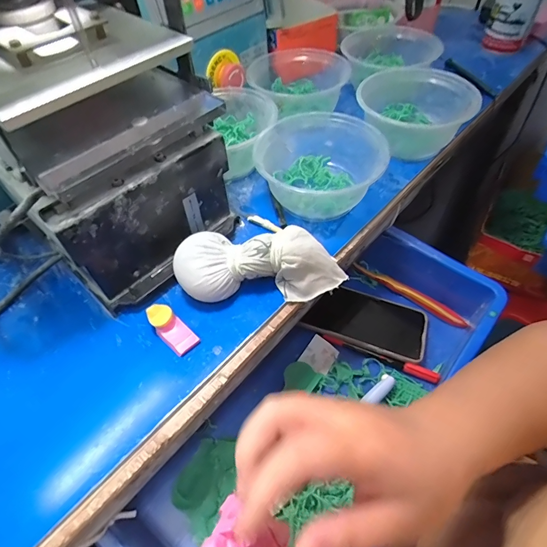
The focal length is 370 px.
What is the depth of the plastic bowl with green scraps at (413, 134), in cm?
46.2
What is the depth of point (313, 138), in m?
0.38
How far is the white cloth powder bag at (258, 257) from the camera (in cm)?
33.4
